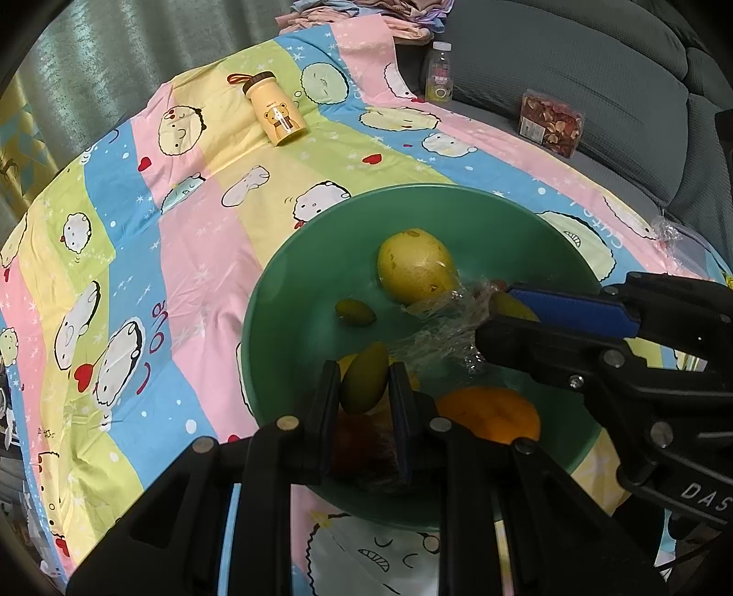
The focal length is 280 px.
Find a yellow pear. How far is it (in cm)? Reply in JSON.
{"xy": [415, 266], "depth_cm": 18.0}
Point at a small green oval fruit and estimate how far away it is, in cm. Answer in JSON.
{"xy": [364, 385], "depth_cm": 11.0}
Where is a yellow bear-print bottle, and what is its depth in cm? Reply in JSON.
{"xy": [275, 115], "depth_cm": 36.8}
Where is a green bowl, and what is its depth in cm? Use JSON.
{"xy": [284, 298], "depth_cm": 16.6}
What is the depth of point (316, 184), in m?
0.321
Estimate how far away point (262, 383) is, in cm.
12.6
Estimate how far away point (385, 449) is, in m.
0.115
